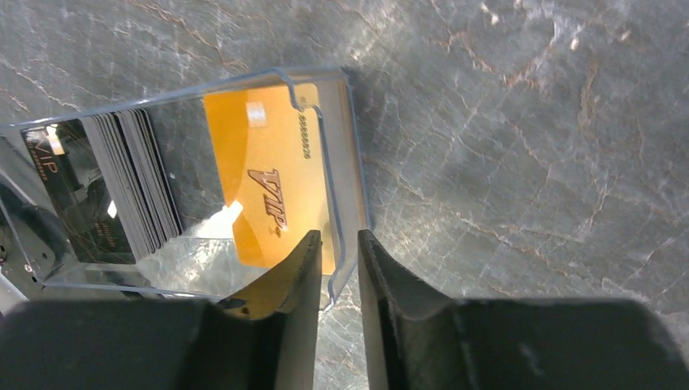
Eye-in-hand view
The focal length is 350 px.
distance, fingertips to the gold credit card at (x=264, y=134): 54 mm.
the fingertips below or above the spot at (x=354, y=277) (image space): Above.
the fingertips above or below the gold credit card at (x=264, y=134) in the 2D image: Below.
